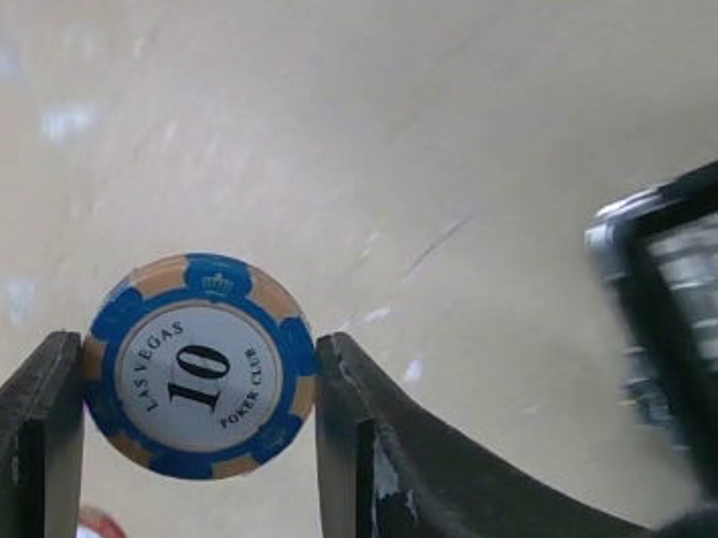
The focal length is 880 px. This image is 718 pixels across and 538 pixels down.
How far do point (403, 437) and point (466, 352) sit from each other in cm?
19.2

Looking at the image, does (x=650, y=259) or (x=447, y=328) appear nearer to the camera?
(x=650, y=259)

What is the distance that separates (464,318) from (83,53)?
0.549 feet

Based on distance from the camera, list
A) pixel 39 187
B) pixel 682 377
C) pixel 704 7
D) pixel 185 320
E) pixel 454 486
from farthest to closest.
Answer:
pixel 39 187
pixel 704 7
pixel 682 377
pixel 185 320
pixel 454 486

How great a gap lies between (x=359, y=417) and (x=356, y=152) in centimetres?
20.0

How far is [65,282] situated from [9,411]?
22.8 cm

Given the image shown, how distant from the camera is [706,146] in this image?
276mm

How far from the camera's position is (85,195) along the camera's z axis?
316 millimetres

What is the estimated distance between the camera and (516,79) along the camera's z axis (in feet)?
0.94

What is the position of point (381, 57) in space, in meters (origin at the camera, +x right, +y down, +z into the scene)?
(0.006, -0.070, 0.295)

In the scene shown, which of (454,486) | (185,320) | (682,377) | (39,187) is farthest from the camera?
(39,187)

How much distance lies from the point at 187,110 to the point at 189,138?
0.01 meters

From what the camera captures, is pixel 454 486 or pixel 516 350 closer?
pixel 454 486

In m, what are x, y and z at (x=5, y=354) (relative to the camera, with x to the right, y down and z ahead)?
(-0.136, 0.033, 0.322)

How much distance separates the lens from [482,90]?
0.29 m

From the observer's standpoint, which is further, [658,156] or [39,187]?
[39,187]

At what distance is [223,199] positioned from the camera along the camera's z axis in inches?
12.02

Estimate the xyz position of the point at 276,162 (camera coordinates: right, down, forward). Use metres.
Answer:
(-0.029, -0.036, 0.302)

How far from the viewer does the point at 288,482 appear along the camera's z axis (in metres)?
0.30

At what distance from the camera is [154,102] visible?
1.018 ft

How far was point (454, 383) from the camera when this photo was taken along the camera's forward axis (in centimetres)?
29.0

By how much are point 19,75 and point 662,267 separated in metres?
0.23

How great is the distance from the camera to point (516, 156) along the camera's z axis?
28.6cm
